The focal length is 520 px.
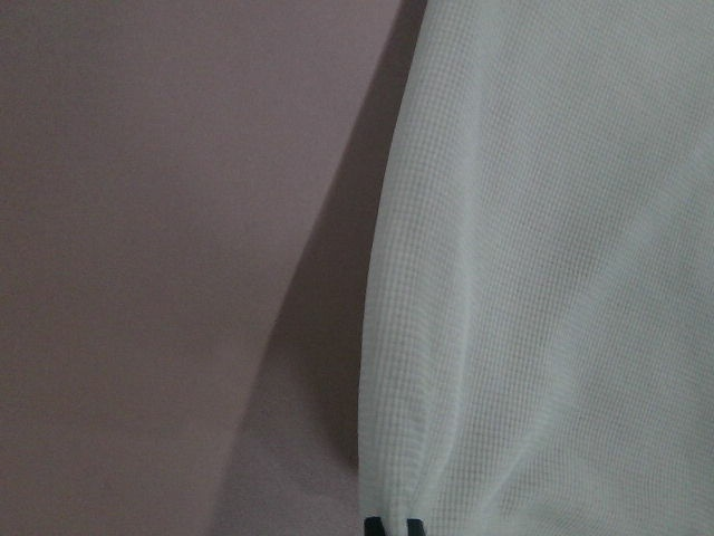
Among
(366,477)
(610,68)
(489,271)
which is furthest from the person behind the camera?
(610,68)

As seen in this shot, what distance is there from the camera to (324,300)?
19.1 cm

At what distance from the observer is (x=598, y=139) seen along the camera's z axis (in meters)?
0.220

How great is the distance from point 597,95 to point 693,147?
54mm

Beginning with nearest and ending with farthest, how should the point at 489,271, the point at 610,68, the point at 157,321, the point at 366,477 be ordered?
1. the point at 366,477
2. the point at 157,321
3. the point at 489,271
4. the point at 610,68

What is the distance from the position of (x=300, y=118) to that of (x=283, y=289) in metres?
0.062

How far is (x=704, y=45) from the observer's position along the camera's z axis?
0.769 ft

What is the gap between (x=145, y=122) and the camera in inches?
6.89

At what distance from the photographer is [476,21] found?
0.669ft

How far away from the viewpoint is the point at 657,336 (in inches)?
8.94

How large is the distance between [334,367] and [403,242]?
55 mm

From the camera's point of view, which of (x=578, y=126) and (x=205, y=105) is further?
(x=578, y=126)

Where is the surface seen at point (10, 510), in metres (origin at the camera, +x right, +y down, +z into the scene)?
(-0.111, 0.077, 0.164)

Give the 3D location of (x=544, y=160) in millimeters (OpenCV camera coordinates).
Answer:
(77, -45, 213)

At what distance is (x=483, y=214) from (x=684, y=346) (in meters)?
0.115

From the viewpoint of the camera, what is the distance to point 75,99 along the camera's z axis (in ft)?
0.556

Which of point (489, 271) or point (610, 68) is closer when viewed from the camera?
point (489, 271)

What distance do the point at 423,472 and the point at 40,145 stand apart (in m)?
0.161

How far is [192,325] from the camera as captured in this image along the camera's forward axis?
0.179 meters

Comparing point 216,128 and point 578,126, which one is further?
point 578,126

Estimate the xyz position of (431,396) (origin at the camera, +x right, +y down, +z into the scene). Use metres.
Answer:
(0.024, 0.040, 0.167)

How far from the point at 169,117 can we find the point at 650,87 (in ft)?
0.661

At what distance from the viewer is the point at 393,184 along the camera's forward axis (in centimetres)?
18.0
